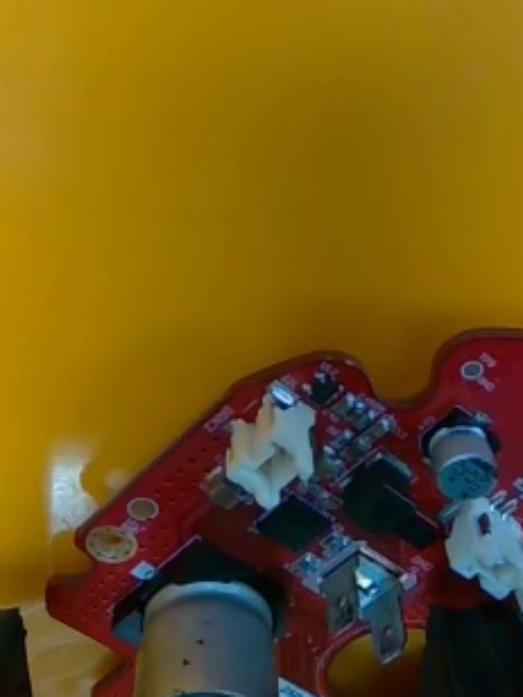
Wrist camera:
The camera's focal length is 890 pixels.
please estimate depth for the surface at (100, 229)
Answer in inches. Approx. 3.7 in.
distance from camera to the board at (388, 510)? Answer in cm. Approx. 10.1 cm.
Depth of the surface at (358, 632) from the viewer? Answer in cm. Approx. 11.6 cm.
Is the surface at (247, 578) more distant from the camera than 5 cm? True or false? True.
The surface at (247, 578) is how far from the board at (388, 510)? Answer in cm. Approx. 1.9 cm.
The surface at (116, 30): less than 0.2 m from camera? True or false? True.
